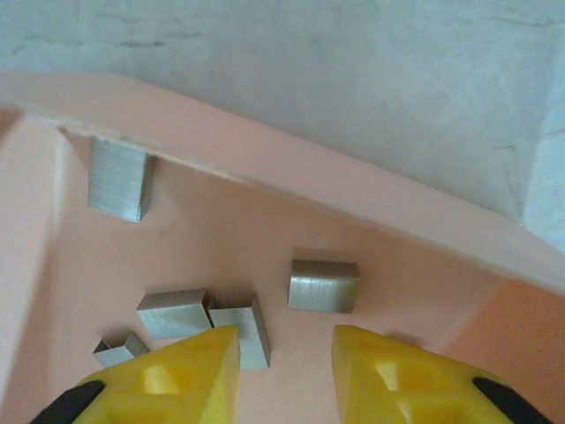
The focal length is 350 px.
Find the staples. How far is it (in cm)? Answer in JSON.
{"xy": [324, 284], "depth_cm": 8.8}
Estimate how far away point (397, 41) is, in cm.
6.6
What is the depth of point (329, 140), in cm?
7.6
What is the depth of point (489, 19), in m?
0.063
